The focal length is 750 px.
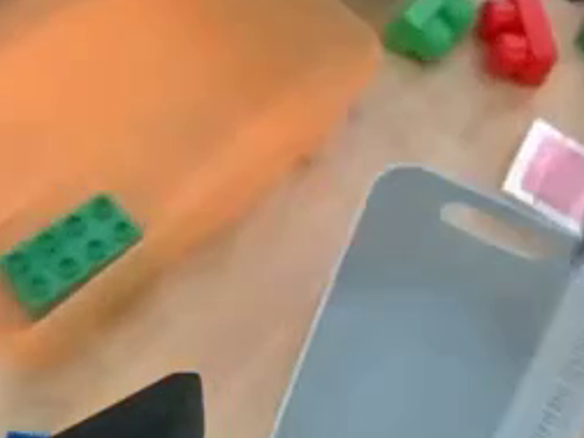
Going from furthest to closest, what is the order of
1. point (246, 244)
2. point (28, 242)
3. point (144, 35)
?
point (144, 35) > point (246, 244) > point (28, 242)

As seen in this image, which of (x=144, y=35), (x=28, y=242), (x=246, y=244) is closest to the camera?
(x=28, y=242)

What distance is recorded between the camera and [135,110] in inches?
17.44

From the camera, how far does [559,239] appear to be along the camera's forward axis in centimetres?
36.9

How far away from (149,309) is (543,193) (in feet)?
0.808

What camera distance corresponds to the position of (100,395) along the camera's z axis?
360mm

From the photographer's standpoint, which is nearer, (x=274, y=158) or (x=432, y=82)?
(x=274, y=158)

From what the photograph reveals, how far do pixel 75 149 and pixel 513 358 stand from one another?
267 millimetres

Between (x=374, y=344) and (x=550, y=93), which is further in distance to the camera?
(x=550, y=93)

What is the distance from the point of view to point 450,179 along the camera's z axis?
0.349 metres

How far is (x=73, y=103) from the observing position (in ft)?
1.434

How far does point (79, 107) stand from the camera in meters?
0.436

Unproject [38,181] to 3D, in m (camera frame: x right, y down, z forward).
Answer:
(-0.132, -0.019, 0.409)

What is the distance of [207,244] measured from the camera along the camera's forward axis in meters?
0.410

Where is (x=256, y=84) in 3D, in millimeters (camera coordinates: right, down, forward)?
(-21, -82, 469)

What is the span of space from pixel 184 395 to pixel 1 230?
0.322m

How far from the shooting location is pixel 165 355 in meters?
0.376

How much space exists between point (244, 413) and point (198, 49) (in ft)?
0.746

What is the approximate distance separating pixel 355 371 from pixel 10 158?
214 millimetres

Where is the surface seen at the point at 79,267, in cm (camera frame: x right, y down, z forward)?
(-10.0, 2.4, 36.8)

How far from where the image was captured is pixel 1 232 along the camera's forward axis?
39.1 cm

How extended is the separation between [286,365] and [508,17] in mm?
288

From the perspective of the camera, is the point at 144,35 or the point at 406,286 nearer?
the point at 406,286
